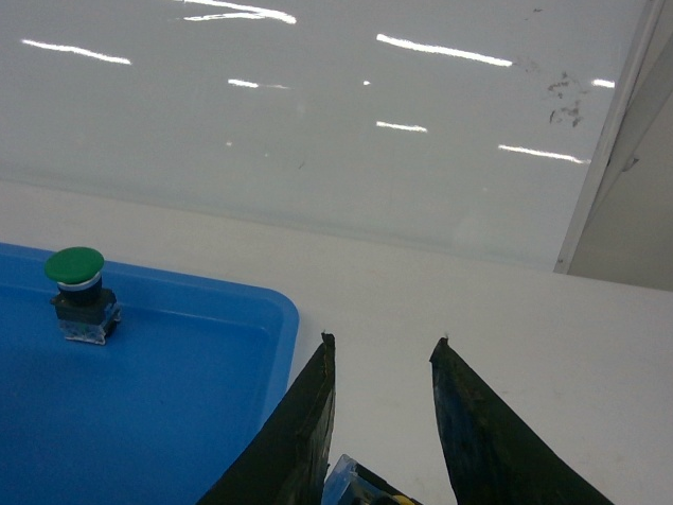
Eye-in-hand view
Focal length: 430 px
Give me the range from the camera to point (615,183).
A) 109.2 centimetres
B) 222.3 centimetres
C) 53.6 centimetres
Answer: C
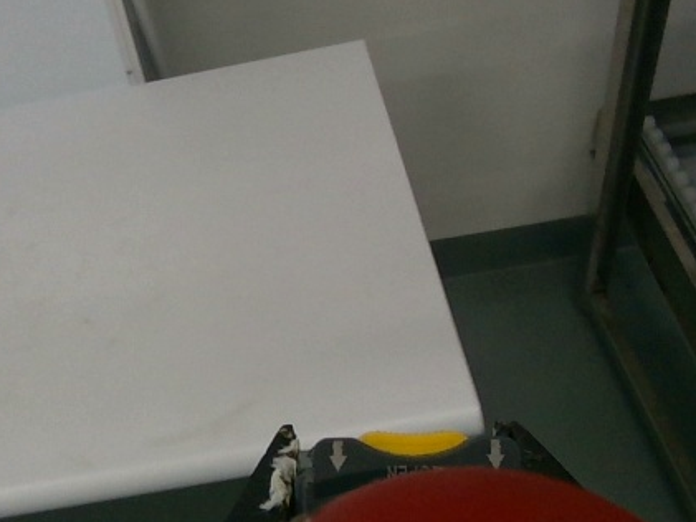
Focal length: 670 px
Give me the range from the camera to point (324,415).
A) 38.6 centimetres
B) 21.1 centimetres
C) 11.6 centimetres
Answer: A
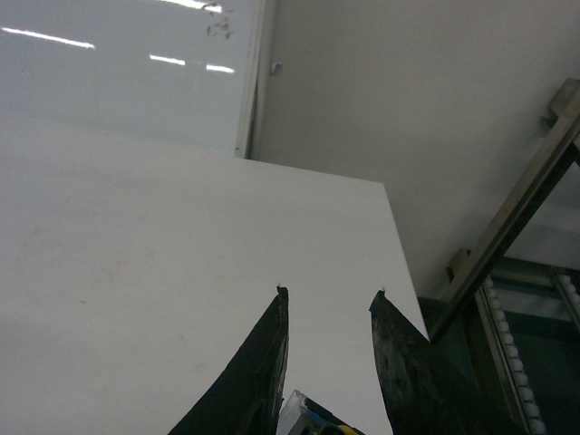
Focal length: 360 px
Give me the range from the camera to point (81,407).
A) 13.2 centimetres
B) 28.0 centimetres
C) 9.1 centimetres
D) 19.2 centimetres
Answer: B
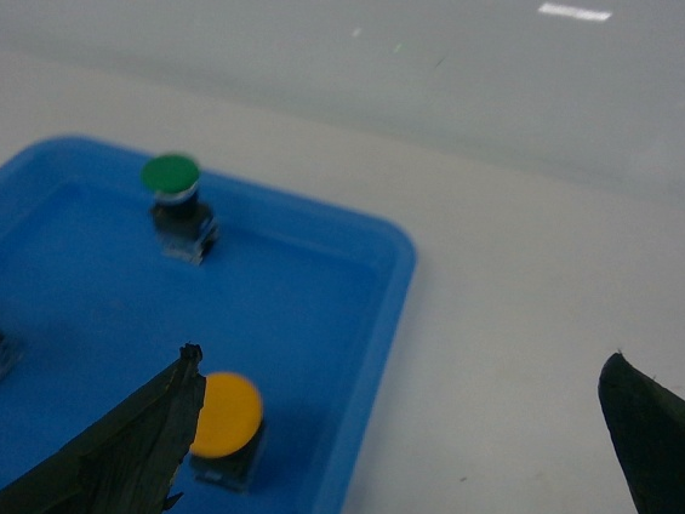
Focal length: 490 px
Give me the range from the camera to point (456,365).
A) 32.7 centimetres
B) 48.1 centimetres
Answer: A
